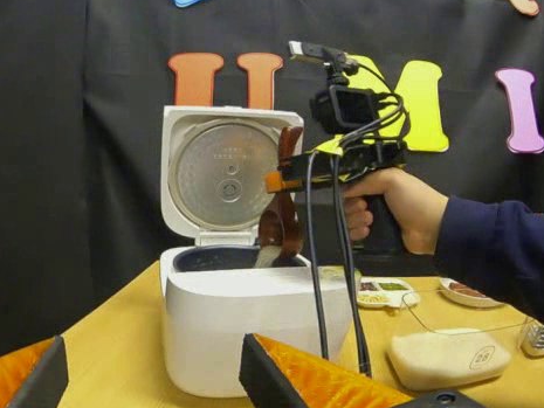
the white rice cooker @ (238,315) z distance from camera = 35.4 cm
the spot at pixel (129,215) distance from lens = 96.3 cm
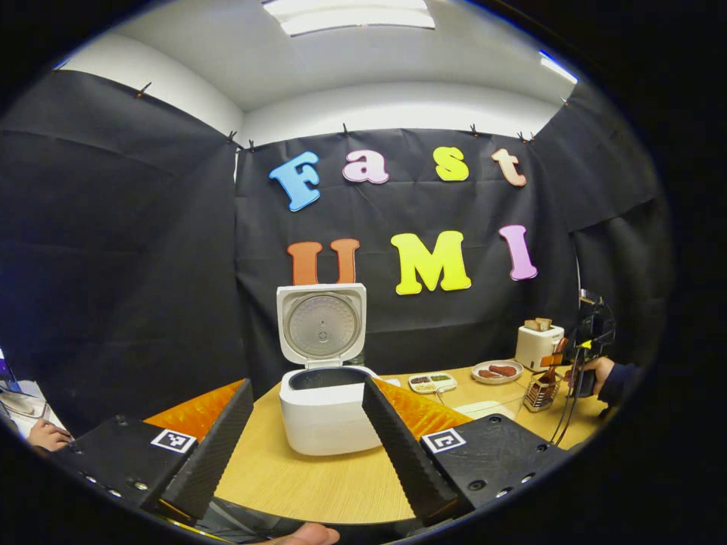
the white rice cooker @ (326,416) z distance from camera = 31.9 cm
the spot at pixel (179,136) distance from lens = 65.0 cm
